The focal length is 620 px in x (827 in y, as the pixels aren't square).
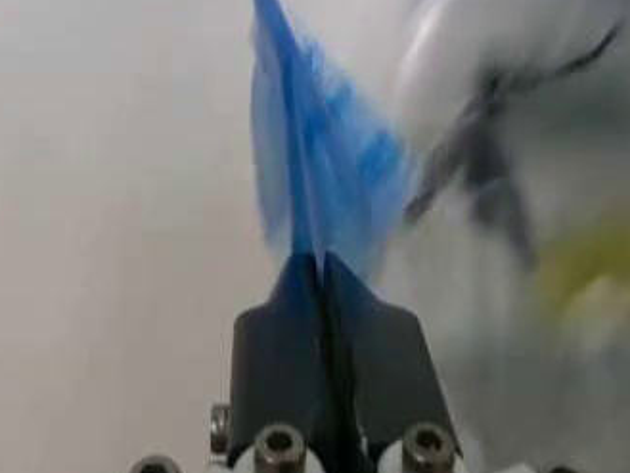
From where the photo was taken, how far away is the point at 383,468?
0.296 feet

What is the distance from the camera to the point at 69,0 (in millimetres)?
435

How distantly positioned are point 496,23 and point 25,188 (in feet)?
1.157

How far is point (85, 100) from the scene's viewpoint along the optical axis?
0.453 meters

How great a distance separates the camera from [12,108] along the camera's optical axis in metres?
0.452

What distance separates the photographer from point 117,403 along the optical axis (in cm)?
52.0

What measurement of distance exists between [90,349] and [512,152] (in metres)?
0.348

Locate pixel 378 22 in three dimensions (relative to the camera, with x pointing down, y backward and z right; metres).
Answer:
(-0.109, -0.436, 0.042)

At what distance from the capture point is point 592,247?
0.444 meters

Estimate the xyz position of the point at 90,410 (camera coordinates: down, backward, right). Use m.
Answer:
(0.114, -0.522, -0.197)

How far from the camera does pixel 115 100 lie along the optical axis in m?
0.454

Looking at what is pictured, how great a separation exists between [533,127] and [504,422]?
161 millimetres

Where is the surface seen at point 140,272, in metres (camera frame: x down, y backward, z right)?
(0.022, -0.490, -0.141)

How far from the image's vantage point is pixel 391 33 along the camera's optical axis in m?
0.435

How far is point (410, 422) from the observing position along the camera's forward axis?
9.8 centimetres
